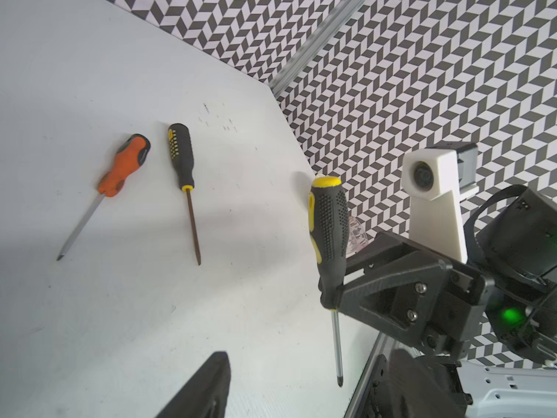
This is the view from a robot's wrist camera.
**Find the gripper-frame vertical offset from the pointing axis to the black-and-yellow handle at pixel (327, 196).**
29 mm up.

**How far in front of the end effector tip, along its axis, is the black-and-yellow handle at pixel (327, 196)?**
78 mm forward.

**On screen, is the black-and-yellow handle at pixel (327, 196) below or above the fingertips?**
Above.

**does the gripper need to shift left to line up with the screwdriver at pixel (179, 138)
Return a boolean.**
true

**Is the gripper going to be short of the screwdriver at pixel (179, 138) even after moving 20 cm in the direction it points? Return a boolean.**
true

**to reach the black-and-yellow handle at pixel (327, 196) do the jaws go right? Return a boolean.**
true

